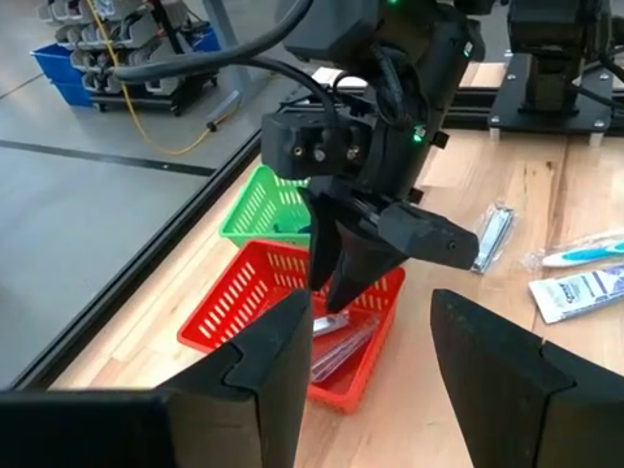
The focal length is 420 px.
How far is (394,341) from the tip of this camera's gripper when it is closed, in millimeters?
246

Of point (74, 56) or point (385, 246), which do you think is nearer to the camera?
point (385, 246)

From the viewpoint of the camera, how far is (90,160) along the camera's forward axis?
9.168ft

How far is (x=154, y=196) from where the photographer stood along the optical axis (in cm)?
229.2

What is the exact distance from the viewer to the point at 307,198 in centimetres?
30.9

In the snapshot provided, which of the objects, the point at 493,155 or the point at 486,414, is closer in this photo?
the point at 486,414

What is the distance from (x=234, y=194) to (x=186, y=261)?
0.381 feet

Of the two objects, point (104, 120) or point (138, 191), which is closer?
point (138, 191)

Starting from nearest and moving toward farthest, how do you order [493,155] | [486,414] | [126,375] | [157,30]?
[486,414]
[126,375]
[493,155]
[157,30]

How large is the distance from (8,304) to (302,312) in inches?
91.80

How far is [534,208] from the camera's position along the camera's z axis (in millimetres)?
401

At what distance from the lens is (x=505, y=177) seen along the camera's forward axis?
1.455 ft

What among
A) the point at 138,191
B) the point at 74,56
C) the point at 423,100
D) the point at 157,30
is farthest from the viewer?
the point at 74,56

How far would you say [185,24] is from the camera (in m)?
2.973

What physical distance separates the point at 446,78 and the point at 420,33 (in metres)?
0.038

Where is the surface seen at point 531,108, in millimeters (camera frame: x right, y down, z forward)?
(254, -146, 473)

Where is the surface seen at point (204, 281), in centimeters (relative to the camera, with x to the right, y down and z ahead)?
(-11.2, 5.0, 45.0)

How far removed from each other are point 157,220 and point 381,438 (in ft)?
6.615

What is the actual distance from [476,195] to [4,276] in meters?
2.380

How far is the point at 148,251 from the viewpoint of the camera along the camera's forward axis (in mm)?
482

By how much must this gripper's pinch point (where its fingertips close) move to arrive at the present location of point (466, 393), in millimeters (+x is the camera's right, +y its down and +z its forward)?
(15, 12, -26)

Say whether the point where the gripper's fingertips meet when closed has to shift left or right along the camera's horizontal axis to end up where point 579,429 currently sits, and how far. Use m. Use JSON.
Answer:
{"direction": "right", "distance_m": 0.016}

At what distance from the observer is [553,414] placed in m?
0.054

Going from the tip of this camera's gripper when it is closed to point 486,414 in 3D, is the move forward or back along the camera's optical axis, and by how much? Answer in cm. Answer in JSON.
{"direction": "back", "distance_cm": 3.5}

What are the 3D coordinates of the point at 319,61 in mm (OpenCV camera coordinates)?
(4, -89, 217)

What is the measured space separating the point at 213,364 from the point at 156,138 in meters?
2.977

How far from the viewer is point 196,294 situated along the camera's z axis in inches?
17.27
